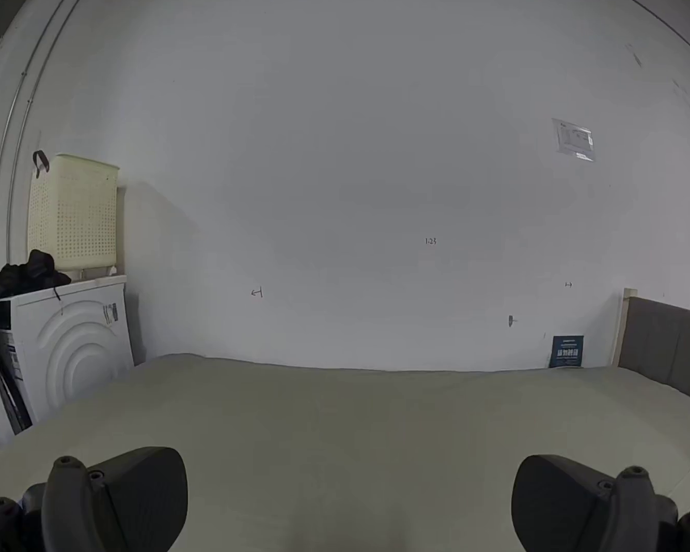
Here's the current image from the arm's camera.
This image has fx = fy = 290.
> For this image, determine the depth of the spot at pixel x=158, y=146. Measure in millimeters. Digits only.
1082
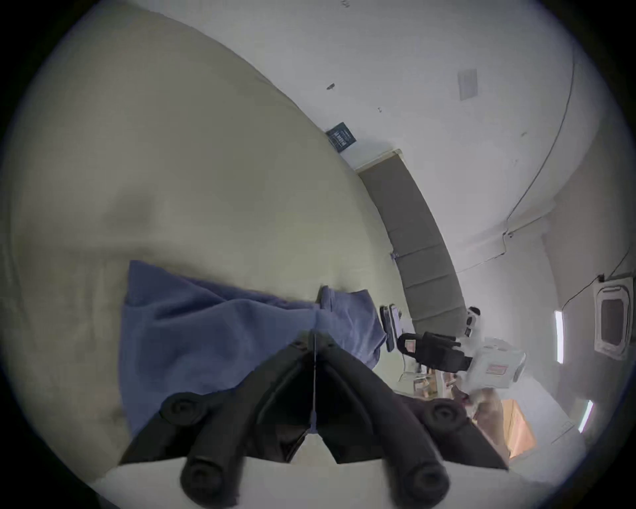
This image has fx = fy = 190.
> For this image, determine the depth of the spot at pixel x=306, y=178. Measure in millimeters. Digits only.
415
